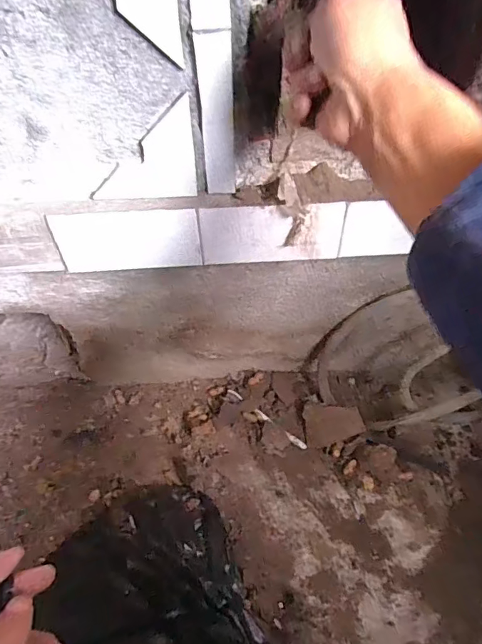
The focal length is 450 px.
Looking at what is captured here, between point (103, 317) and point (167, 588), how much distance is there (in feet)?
1.13

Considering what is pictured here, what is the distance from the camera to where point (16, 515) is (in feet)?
2.13

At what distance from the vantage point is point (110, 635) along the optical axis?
1.575 feet

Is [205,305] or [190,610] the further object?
[205,305]

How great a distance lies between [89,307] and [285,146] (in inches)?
13.18

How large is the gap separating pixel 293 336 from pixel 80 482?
1.267 ft

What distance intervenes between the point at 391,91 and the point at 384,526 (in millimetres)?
585

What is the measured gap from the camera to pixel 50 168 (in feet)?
1.37

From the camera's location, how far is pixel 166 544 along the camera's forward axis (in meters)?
0.53

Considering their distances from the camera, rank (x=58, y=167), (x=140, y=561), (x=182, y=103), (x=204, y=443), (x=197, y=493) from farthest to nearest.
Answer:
(x=204, y=443), (x=197, y=493), (x=140, y=561), (x=58, y=167), (x=182, y=103)

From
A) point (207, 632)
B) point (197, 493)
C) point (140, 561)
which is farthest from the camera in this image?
point (197, 493)

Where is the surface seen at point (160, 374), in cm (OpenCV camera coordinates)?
(-13.2, 8.6, 73.4)

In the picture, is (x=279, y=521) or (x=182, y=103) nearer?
(x=182, y=103)

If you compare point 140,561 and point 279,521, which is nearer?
point 140,561

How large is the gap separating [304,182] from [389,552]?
50.8cm

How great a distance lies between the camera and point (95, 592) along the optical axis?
48.3 centimetres

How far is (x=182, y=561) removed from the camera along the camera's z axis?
524mm

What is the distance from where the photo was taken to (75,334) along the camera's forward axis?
0.64m

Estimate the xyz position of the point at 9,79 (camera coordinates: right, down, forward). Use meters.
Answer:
(-0.180, -0.189, 0.348)

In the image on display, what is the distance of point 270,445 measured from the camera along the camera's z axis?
702 millimetres

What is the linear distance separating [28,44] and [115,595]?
20.85 inches

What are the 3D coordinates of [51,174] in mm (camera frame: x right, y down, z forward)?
(-178, -139, 422)

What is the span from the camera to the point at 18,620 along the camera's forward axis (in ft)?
0.98
